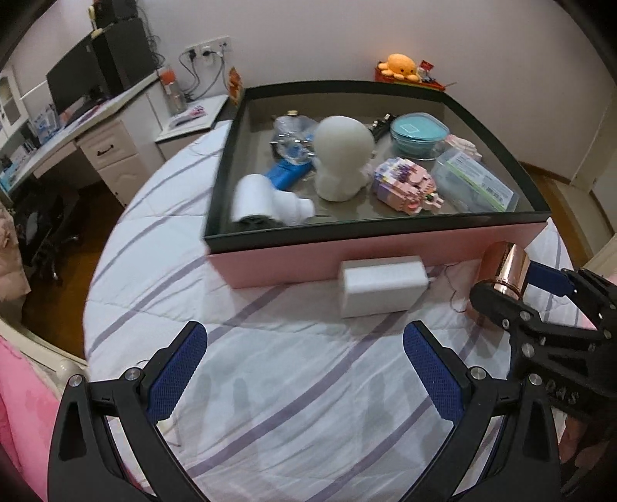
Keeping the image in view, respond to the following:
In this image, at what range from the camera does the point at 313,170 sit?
217 mm

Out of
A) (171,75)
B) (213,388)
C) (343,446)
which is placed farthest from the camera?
(171,75)

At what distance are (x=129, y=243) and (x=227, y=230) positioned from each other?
131 mm

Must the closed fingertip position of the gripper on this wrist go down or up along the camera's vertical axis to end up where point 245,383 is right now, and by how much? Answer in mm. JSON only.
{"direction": "down", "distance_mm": 45}

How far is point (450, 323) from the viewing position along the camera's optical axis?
5.50 inches

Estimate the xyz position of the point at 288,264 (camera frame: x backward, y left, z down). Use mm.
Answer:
(-142, 8, 6)

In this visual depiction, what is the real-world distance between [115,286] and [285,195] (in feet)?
0.566

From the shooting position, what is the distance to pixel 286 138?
20.6 centimetres

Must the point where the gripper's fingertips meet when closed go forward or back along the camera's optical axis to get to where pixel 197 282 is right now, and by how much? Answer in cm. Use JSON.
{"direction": "forward", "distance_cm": 3.6}

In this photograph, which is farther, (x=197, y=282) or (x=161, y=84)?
(x=161, y=84)

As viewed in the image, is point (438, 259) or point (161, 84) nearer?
point (438, 259)

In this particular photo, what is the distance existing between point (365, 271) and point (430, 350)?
6.0cm

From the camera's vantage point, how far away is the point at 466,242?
0.136 meters

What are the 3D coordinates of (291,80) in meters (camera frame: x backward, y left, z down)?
(-1.005, 0.057, -0.907)

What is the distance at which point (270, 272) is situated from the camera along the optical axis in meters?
0.148

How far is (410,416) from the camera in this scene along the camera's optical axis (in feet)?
0.361

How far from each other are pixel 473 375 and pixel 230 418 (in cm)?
13.2

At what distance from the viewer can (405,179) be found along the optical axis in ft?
0.581

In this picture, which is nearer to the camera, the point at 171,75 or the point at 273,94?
the point at 273,94

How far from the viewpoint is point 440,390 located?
0.216 ft

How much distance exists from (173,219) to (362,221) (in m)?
0.175

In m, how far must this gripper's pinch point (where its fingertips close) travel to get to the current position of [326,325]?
0.025

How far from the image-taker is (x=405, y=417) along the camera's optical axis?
0.362 feet

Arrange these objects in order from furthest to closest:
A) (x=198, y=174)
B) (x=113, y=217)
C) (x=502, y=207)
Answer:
(x=113, y=217), (x=198, y=174), (x=502, y=207)

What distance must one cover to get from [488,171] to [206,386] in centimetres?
30.1

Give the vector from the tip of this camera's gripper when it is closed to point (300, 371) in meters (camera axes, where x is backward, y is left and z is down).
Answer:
(-0.002, 0.001, 0.036)

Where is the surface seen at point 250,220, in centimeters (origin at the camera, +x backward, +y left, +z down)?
(-12.9, 2.9, -1.8)
